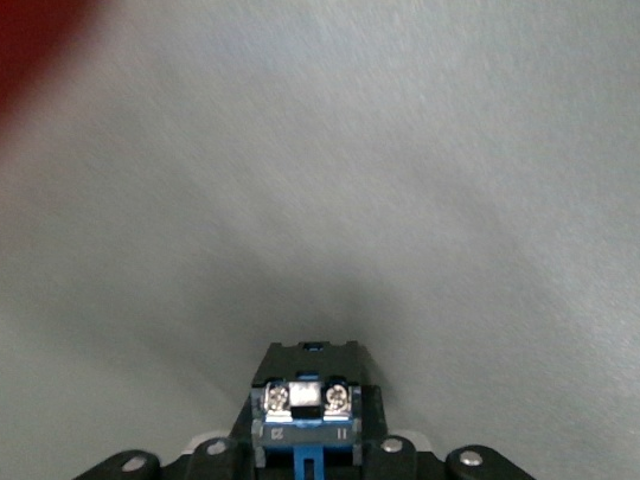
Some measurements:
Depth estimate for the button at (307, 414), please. 0.121 m
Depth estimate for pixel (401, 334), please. 0.155 m
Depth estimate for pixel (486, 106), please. 0.141 m
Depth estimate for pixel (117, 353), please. 0.177 m
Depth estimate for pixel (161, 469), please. 0.116 m
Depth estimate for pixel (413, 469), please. 0.103 m
